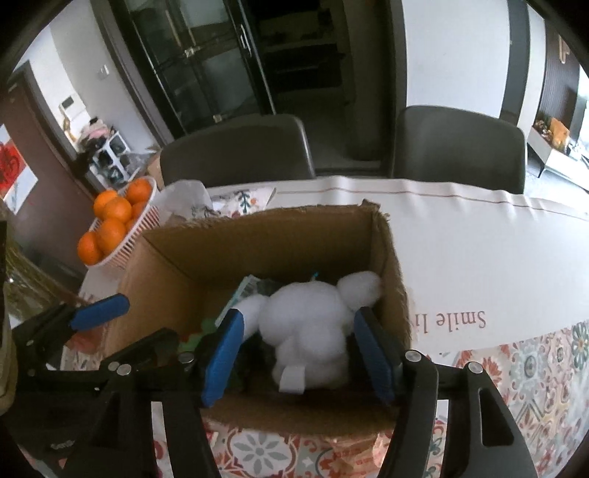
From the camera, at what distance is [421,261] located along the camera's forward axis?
283mm

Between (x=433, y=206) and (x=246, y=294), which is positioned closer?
(x=246, y=294)

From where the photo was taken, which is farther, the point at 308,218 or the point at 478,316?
the point at 478,316

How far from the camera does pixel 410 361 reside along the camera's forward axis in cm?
7.0

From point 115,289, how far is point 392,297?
1.696 ft

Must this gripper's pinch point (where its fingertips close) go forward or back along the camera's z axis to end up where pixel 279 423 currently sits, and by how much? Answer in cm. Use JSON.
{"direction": "back", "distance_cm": 2.7}

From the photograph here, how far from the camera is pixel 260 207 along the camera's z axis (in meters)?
0.34

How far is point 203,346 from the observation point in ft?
0.28

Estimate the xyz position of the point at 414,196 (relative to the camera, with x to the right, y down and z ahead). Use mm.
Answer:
(200, -97, 344)

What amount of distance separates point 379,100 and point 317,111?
1248 mm

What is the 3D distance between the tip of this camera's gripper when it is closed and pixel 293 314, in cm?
3.8

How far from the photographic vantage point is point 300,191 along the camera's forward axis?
1.288 ft

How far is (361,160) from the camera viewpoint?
59.17 inches

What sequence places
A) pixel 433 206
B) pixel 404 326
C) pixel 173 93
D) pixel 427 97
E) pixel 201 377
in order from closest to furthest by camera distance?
pixel 201 377 → pixel 404 326 → pixel 433 206 → pixel 427 97 → pixel 173 93

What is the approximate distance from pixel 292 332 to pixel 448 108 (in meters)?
0.50

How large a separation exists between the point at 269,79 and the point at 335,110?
1.32 m

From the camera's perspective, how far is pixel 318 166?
1.55 meters

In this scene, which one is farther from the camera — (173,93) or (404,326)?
(173,93)

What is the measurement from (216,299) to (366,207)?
240 mm

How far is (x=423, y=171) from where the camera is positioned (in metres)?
0.38

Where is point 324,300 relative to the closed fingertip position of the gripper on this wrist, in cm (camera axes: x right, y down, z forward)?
(1.9, 0.0, 4.0)

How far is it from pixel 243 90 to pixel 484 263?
136.2 cm

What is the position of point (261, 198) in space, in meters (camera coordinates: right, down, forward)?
(-0.057, -0.087, 0.350)

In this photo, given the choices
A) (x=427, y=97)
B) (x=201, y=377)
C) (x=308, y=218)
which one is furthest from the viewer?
(x=427, y=97)

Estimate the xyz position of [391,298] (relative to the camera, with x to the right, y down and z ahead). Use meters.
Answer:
(0.059, 0.029, 0.134)

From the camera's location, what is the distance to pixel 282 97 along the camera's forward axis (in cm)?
234.6

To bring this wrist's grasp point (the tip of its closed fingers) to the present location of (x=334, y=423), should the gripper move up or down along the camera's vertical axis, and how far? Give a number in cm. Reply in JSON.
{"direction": "down", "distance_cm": 5.7}
